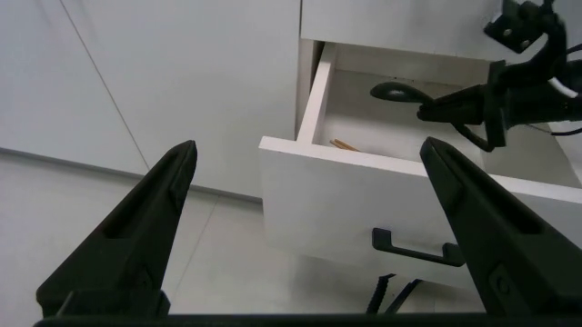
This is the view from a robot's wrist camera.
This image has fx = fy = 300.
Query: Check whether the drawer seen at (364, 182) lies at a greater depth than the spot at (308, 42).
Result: no
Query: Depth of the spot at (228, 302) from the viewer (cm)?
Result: 70.6cm
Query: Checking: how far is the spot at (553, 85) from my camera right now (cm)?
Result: 25.8cm
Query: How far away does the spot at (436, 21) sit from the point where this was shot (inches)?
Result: 14.4in
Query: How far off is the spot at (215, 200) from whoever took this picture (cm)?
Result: 85.6cm
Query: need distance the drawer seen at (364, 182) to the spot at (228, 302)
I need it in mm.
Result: 576mm
